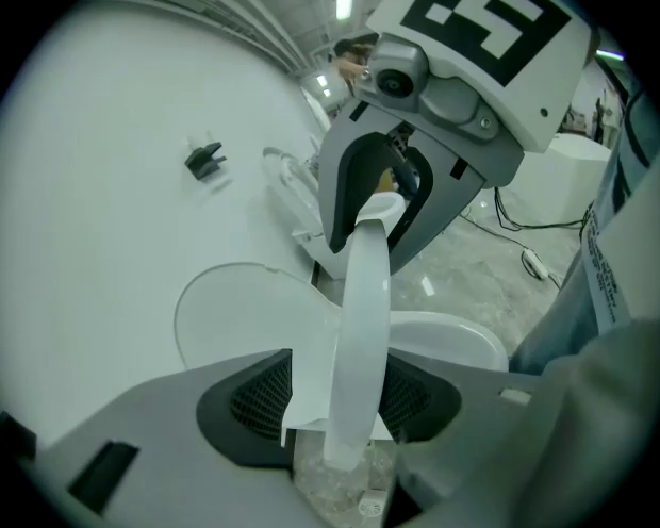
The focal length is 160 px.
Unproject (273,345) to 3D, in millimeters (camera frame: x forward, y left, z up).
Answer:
(315, 124, -176)

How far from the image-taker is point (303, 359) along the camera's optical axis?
366 millimetres

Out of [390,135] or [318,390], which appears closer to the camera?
[390,135]

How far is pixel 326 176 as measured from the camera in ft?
0.36

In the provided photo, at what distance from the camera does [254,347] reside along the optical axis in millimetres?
282

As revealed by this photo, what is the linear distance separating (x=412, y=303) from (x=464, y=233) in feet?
2.21

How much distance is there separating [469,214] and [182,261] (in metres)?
1.74

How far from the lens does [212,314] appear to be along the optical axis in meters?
0.24

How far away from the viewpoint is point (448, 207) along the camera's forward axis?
7.8 centimetres

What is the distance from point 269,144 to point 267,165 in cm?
63.9

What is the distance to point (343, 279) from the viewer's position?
1.21 m

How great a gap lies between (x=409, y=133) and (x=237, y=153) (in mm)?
1049

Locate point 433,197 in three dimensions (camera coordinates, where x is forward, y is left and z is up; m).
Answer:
(0.081, -0.061, 0.040)

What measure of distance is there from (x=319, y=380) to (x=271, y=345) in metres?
0.17

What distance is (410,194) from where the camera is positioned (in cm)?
145.6

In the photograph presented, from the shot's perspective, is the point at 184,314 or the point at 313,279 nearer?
the point at 184,314

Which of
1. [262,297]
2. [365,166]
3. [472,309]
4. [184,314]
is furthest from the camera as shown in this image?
[472,309]

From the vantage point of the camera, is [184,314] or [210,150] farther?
[210,150]

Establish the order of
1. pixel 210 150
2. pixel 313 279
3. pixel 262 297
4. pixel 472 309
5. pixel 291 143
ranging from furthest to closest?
pixel 291 143
pixel 313 279
pixel 472 309
pixel 210 150
pixel 262 297

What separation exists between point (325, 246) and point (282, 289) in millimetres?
627

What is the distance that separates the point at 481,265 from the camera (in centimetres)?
77.6

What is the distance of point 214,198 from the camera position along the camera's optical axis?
0.58 m

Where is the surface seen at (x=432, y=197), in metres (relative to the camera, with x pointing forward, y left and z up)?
(0.082, -0.061, 0.040)
